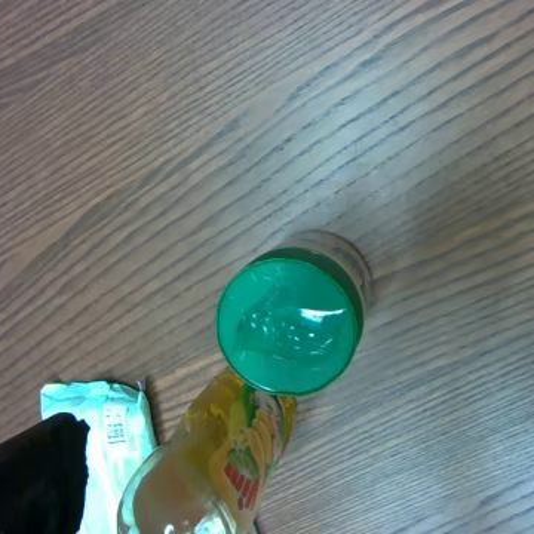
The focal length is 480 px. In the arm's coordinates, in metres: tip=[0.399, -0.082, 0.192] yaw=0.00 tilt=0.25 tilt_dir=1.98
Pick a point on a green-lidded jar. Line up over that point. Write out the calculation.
Green-lidded jar: pixel (292, 303)
Going straight down, the gripper lands at: (374, 257)
Error right in the picture: about -0.033 m
Error up in the picture: about -0.006 m
Picture right, in the arm's axes = (cos(yaw), sin(yaw)) = (cos(0.00), sin(0.00)) = (1.000, 0.000)
Picture up, in the arm's axes = (-sin(yaw), cos(yaw)) = (0.000, 1.000)
Move = error right * picture right + error up * picture up = -0.033 * (1.000, 0.000) + (-0.006) * (0.000, 1.000) = (-0.033, -0.006) m
Goal = tip + move = (0.399, -0.082) + (-0.033, -0.006) = (0.366, -0.088) m
Distance to move = sqrt((-0.033)^2 + (-0.006)^2) = 0.034 m
Lined up to begin with (within 0.02 m)? 0.034 >= 0.02, so no
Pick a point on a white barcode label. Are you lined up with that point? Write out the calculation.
White barcode label: pixel (114, 414)
Going straight down, the gripper lands at: (374, 257)
Error right in the picture: about -0.164 m
Error up in the picture: about -0.104 m
Picture right, in the arm's axes = (cos(yaw), sin(yaw)) = (cos(0.00), sin(0.00)) = (1.000, 0.000)
Picture up, in the arm's axes = (-sin(yaw), cos(yaw)) = (0.000, 1.000)
Move = error right * picture right + error up * picture up = -0.164 * (1.000, 0.000) + (-0.104) * (0.000, 1.000) = (-0.164, -0.104) m
Goal = tip + move = (0.399, -0.082) + (-0.164, -0.104) = (0.235, -0.186) m
Distance to move = sqrt((-0.164)^2 + (-0.104)^2) = 0.194 m
Lined up (within 0.02 m)? 0.194 >= 0.02, so no
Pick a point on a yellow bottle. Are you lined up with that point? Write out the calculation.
Yellow bottle: pixel (193, 494)
Going straight down, the gripper lands at: (374, 257)
Error right in the picture: about -0.074 m
Error up in the picture: about -0.088 m
Picture right, in the arm's axes = (cos(yaw), sin(yaw)) = (cos(0.00), sin(0.00)) = (1.000, 0.000)
Picture up, in the arm's axes = (-sin(yaw), cos(yaw)) = (0.000, 1.000)
Move = error right * picture right + error up * picture up = -0.074 * (1.000, 0.000) + (-0.088) * (0.000, 1.000) = (-0.074, -0.088) m
Goal = tip + move = (0.399, -0.082) + (-0.074, -0.088) = (0.325, -0.170) m
Distance to move = sqrt((-0.074)^2 + (-0.088)^2) = 0.115 m
Lined up (within 0.02 m)? 0.115 >= 0.02, so no
